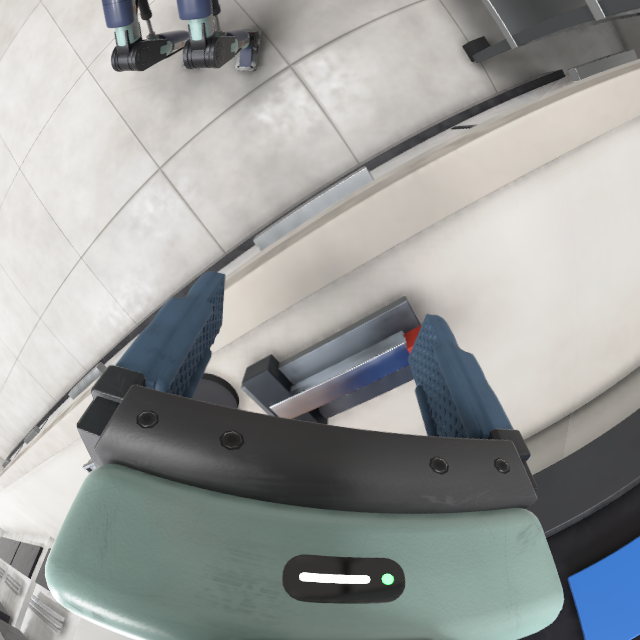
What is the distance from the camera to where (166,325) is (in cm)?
9.9

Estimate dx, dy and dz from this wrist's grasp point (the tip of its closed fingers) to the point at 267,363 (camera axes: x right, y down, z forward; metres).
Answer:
(-0.059, 0.048, 0.199)

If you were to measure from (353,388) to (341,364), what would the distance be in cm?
2.9

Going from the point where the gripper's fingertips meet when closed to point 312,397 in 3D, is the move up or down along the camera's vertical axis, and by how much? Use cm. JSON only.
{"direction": "down", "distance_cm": 8.5}

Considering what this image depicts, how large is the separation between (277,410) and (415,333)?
6.91 inches

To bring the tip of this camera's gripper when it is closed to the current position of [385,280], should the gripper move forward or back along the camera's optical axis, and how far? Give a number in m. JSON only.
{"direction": "forward", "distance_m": 0.171}

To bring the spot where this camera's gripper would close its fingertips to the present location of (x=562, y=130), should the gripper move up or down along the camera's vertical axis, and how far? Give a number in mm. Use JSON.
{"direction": "up", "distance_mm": 174}

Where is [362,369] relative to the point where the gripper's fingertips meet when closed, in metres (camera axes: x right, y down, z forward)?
(0.042, 0.051, 0.174)

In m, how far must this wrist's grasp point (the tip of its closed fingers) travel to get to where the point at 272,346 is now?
0.224

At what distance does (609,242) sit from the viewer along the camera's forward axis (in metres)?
0.284

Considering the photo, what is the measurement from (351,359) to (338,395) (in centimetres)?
4.3

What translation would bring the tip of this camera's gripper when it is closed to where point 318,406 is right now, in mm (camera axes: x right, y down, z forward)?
(-3, 97, 203)

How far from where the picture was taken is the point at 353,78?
87.4cm

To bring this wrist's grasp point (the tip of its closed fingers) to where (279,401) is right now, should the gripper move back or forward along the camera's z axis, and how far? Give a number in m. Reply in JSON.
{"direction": "forward", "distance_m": 0.203}

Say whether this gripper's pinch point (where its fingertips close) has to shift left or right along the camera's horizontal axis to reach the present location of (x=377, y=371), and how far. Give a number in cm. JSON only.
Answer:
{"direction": "right", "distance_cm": 5.8}

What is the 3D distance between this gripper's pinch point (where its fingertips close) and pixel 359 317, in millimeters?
197

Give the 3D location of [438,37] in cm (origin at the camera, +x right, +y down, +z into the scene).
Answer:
(40.6, -96.7, 76.9)

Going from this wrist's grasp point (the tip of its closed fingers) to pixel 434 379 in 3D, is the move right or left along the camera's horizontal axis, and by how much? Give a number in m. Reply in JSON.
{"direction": "right", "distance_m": 0.046}

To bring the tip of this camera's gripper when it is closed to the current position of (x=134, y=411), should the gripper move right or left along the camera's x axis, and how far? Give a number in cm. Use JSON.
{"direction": "left", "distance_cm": 3.9}

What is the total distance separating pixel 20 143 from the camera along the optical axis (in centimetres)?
90.1
